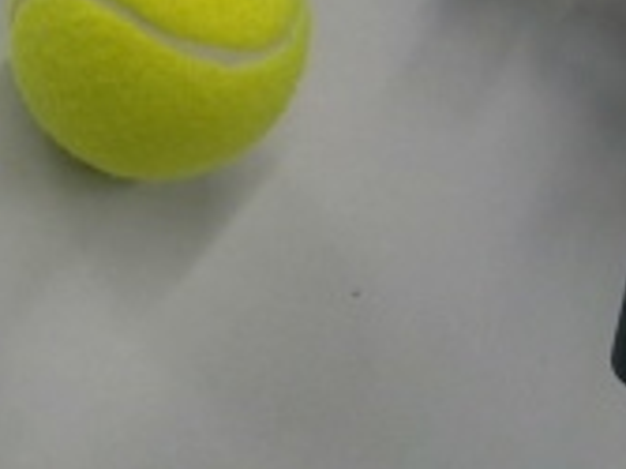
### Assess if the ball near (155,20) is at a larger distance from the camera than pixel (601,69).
no

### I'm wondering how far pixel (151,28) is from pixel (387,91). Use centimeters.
Somewhere around 13 cm.

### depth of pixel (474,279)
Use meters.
Approximately 0.25 m.

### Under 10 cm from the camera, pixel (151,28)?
no

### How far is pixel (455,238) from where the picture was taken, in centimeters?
Estimated at 25 cm.

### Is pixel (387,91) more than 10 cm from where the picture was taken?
yes

